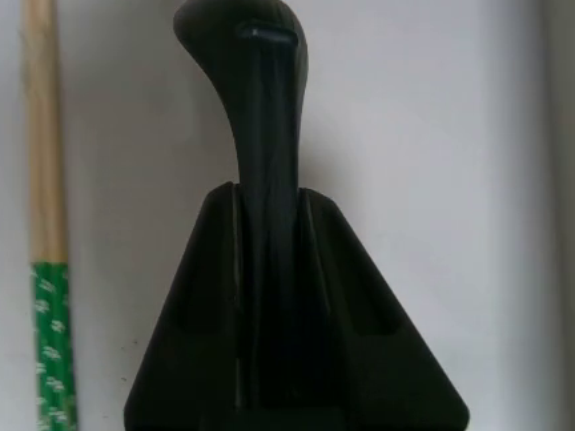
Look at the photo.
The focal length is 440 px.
> Of the two, pixel (x=474, y=37) and the black utensil at pixel (x=241, y=55), which is closest to the camera?
The black utensil at pixel (x=241, y=55).
> Of the two, pixel (x=92, y=173) and pixel (x=454, y=186), which is closest to the camera?
Pixel (x=92, y=173).
> Camera distance of pixel (x=364, y=209), in centimetres? Round it. Say it as you would aloud.
Twenty centimetres.
> What is the depth value of pixel (x=364, y=104), in centimetres? Round it. Say it as you would aloud.
Twenty centimetres.
> Need depth of pixel (x=125, y=128) from the camera. Report lengths in centimetres. Round it. Say it as you would aloud.
Eighteen centimetres.
